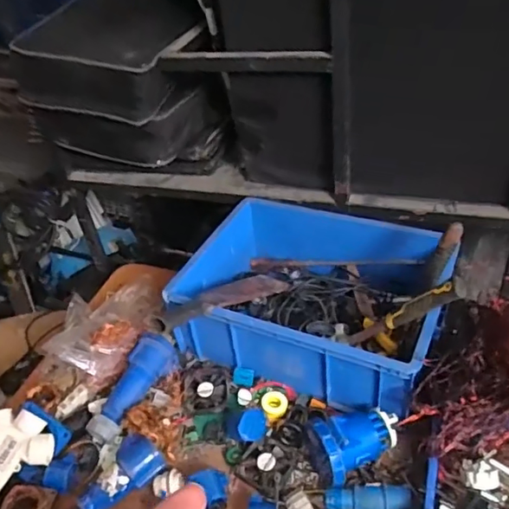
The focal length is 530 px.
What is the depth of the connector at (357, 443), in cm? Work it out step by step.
Endpoints: (307, 440), (397, 440)
Actual span ≈ 14.5 cm
Span in the image = 397 - 307 = 90 px
Distance = focal length * actual span / span in the image = 530 * 14.5 / 90 = 85.4 cm
